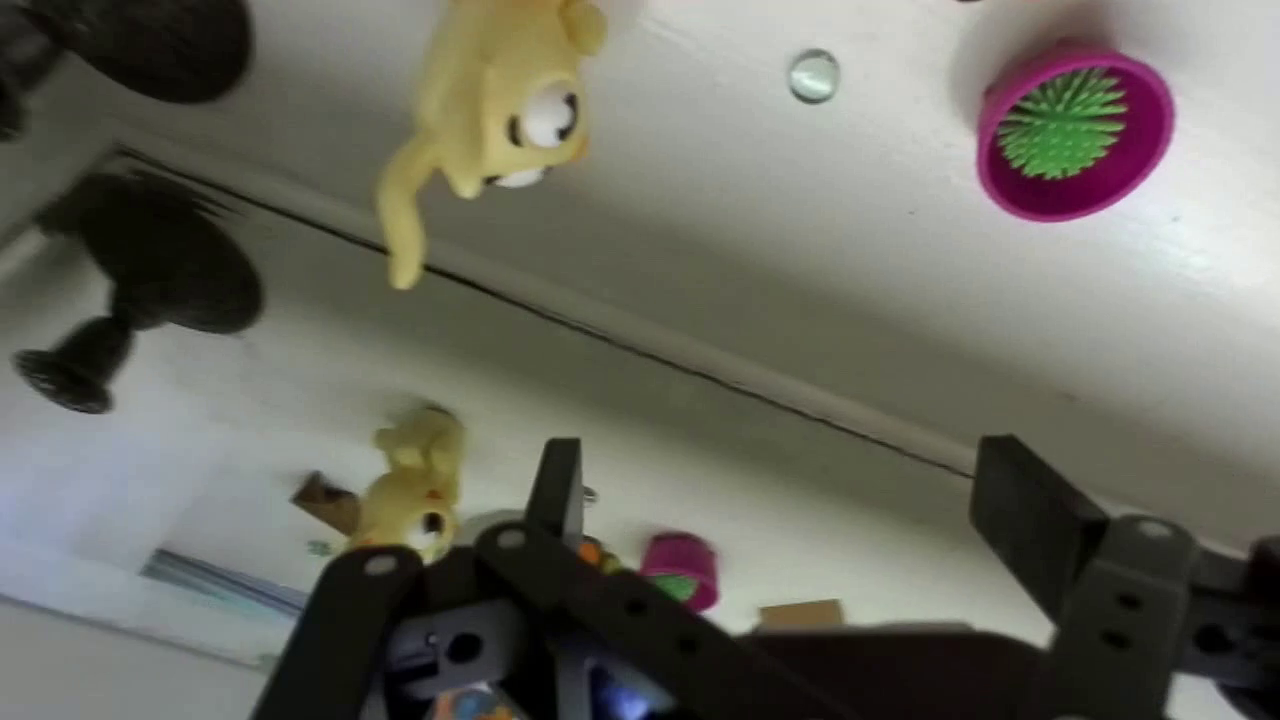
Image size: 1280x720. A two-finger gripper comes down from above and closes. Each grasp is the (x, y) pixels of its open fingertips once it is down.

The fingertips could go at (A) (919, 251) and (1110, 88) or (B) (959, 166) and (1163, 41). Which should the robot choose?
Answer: B

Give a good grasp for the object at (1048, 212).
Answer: [[946, 168], [1180, 41]]

